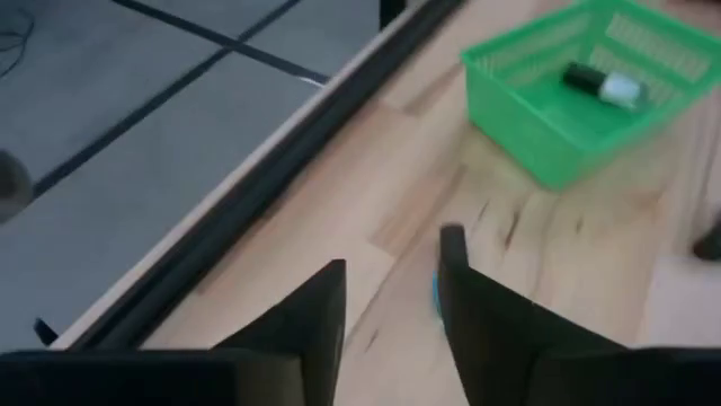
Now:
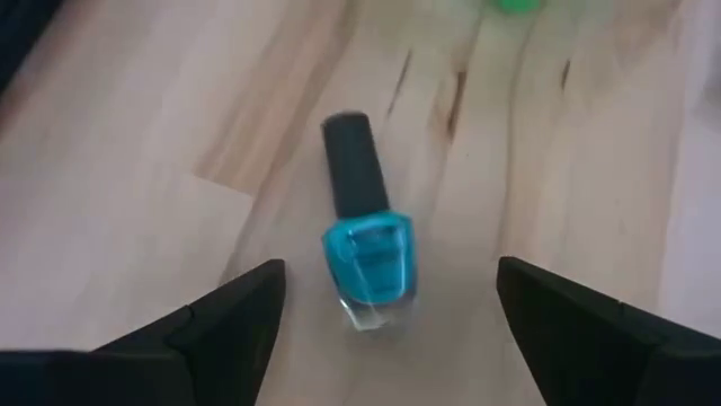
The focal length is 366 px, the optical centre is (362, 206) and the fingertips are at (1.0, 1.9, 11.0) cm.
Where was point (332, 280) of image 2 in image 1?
[435, 308]
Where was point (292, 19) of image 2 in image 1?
[428, 174]
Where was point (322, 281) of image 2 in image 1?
[428, 306]
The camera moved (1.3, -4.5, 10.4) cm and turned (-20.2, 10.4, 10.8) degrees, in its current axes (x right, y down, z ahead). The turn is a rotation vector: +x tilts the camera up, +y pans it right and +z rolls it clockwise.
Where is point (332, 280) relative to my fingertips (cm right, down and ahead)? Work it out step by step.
In image 1: (435, 308)
Lens distortion: small
Corrected for the turn = (435, 308) rotated by (20.2, -10.4, -10.8) degrees = (371, 168)
Disparity in y = 168 − 280 = -112 px
Pixels from centre = 168 − 206 = -38 px
Depth = (focal length × move down − pixels from centre × move ahead) ÷ disparity = (366 × (-4.5) − (-38) × 10.4) ÷ (-112) = (-1647 − (-395.2)) ÷ (-112) = -1251.8 ÷ (-112) = 11.2 cm
Right of the camera = (x − centre x) × depth ÷ focal length = (332 − 362) × 11.2 ÷ 366 = -0.9 cm
Down from the camera = (y − centre y) × depth ÷ focal length = (280 − 206) × 11.2 ÷ 366 = 2.3 cm
From the fingertips = (right, down, depth) − fingertips = (-0.9, 2.3, 11.2) − (1.0, 1.9, 11.0) = (-1.9, 0.4, 0.2) cm
Is that point where the fingertips would close? yes
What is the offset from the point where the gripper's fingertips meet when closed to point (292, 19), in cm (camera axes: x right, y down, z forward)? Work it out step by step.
In image 1: (428, 174)
Lens distortion: small
Corrected for the turn = (428, 174) rotated by (20.2, -10.4, -10.8) degrees = (343, 29)
Disparity in x = 343 − 292 = 51 px
Pixels from centre = 343 − 362 = -19 px
Depth = (focal length × move right − pixels from centre × move ahead) ÷ disparity = (366 × 1.3 − (-19) × 10.4) ÷ 51 = (475.8 − (-197.6)) ÷ 51 = 673.4 ÷ 51 = 13.2 cm
Right of the camera = (x − centre x) × depth ÷ focal length = (292 − 362) × 13.2 ÷ 366 = -2.5 cm
Down from the camera = (y − centre y) × depth ÷ focal length = (19 − 206) × 13.2 ÷ 366 = -6.7 cm
From the fingertips = (right, down, depth) − fingertips = (-2.5, -6.7, 13.2) − (1.0, 1.9, 11.0) = (-3.5, -8.6, 2.2) cm
Is that point where the fingertips would close? no
